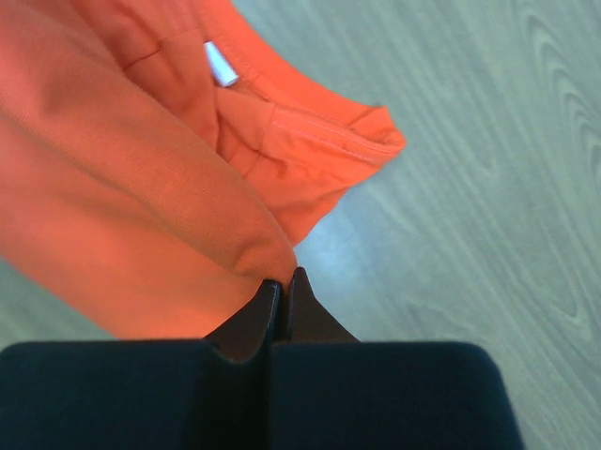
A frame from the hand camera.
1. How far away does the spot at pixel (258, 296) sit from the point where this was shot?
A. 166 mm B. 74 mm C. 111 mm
C
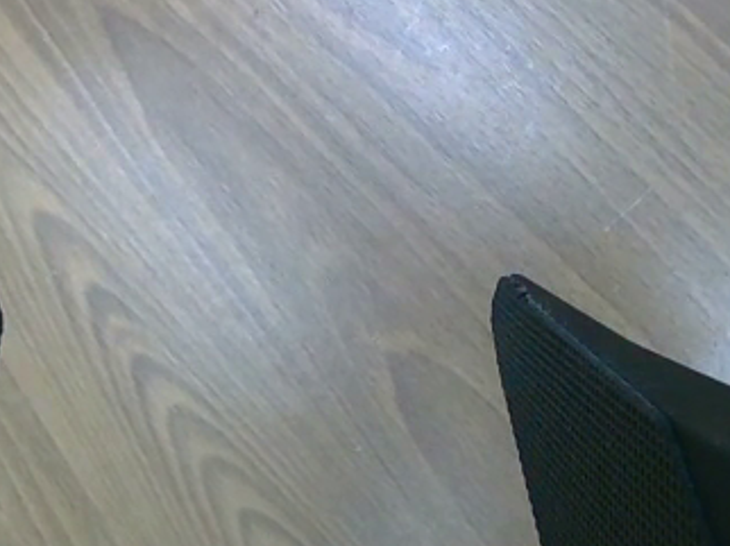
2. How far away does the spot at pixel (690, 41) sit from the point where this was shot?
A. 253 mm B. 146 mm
A
